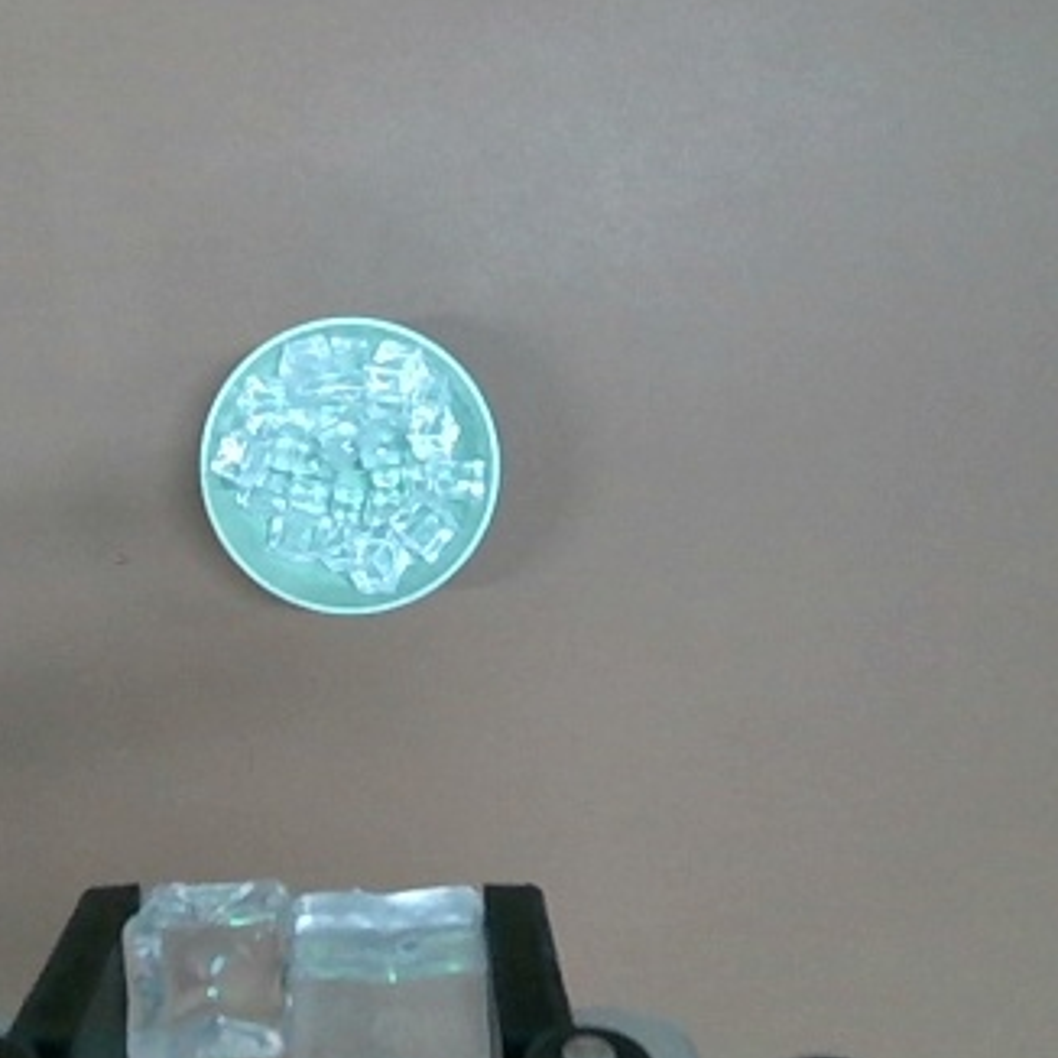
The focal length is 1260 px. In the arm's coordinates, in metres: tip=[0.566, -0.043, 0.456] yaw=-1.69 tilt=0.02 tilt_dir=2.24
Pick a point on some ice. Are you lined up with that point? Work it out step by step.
Ice: at (391, 1030)
Spot straight below the gripper: (311, 949)
Gap right in the picture ≈ 0.011 m
Gap up in the picture ≈ 0.003 m
Picture right, in the arm's axes = (cos(yaw), sin(yaw)) = (cos(-1.69), sin(-1.69)) = (-0.119, -0.993)
Picture up, in the arm's axes = (-sin(yaw), cos(yaw)) = (0.993, -0.119)
Move = gap right · picture right + gap up · picture up = 0.011 · (-0.119, -0.993) + 0.003 · (0.993, -0.119) = (0.002, -0.011) m
Target = tip + move = (0.566, -0.043) + (0.002, -0.011) = (0.568, -0.054) m
Length of the move = √(0.002² + (-0.011)²) = 0.011 m
Lined up (within 0.02 m)? 0.011 < 0.02, so yes
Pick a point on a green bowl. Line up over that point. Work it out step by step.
Green bowl: at (309, 585)
Spot straight below the gripper: (311, 949)
Gap right in the picture ≈ -0.031 m
Gap up in the picture ≈ -0.038 m (as if seen from straight overhead; perspective puts the point's pixel above the landing spot)
Picture right, in the arm's axes = (cos(yaw), sin(yaw)) = (cos(-1.69), sin(-1.69)) = (-0.119, -0.993)
Picture up, in the arm's axes = (-sin(yaw), cos(yaw)) = (0.993, -0.119)
Move = gap right · picture right + gap up · picture up = -0.031 · (-0.119, -0.993) + (-0.038) · (0.993, -0.119) = (-0.034, 0.035) m
Target = tip + move = (0.566, -0.043) + (-0.034, 0.035) = (0.532, -0.008) m
Length of the move = √((-0.034)² + 0.035²) = 0.049 m
Lined up already (within 0.02 m)? 0.049 ≥ 0.02, so no
